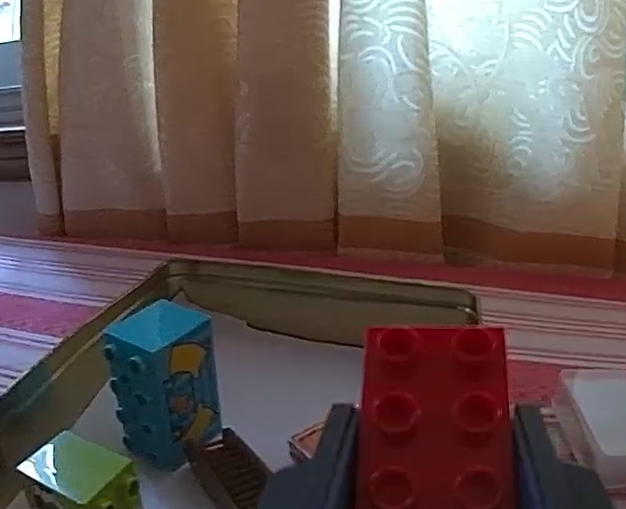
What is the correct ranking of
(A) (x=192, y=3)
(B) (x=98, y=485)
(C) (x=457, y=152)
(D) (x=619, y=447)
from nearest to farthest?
(B) (x=98, y=485), (D) (x=619, y=447), (A) (x=192, y=3), (C) (x=457, y=152)

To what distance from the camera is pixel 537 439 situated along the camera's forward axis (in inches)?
3.70

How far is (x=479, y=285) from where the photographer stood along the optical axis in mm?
454

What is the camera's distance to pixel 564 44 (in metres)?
0.40

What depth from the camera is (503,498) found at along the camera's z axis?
0.09 m

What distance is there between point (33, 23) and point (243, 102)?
0.803 feet

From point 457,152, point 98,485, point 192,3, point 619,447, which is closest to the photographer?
point 98,485

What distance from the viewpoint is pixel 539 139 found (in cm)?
43.9

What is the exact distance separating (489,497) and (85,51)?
510 mm

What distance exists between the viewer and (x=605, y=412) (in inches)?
9.57

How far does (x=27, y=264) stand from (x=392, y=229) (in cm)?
33.9

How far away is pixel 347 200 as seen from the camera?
0.49m

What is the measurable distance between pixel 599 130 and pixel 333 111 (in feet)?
0.73

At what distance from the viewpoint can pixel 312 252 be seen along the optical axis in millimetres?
511

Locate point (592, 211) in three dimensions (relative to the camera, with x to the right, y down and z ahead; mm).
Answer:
(240, -40, 449)

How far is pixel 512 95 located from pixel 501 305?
0.18 metres

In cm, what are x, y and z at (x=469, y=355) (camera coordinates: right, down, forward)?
(3.2, 2.1, 11.1)

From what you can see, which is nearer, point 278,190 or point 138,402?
point 138,402

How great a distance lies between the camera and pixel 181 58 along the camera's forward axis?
18.11 inches

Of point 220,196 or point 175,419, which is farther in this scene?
point 220,196

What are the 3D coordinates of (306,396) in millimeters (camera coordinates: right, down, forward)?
(-5, 75, 296)

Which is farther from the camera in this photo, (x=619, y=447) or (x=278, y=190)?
(x=278, y=190)

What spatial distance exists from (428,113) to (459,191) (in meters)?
0.08
